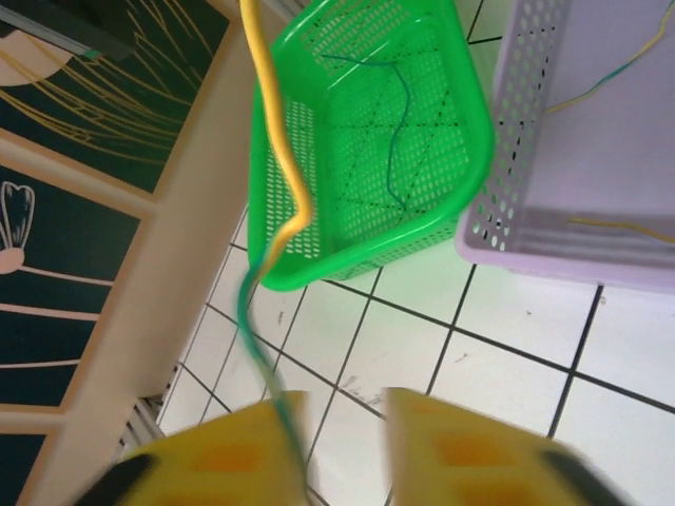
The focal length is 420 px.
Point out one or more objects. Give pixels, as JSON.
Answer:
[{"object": "yellow-green cable", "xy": [276, 138]}]

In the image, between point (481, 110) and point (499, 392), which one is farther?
point (499, 392)

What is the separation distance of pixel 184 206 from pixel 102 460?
17.38 inches

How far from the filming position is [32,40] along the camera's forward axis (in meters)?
0.515

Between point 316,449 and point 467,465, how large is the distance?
391 mm

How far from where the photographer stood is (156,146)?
634 millimetres

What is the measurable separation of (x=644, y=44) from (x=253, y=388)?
51.6 cm

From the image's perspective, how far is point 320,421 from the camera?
0.431 meters

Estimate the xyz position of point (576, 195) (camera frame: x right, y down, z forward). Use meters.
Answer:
(0.190, -0.049, 0.329)

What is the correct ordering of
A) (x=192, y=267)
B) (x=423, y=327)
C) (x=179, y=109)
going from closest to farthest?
(x=423, y=327), (x=179, y=109), (x=192, y=267)

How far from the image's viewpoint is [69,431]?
638 millimetres

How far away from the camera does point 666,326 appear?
0.880 ft

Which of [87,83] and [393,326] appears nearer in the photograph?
[393,326]

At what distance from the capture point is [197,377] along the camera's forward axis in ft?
1.971

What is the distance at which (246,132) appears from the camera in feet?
2.378

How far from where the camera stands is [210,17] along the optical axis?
2.124ft

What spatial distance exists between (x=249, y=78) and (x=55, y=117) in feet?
0.987

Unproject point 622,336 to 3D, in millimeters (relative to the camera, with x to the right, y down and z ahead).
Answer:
(195, 54, 282)
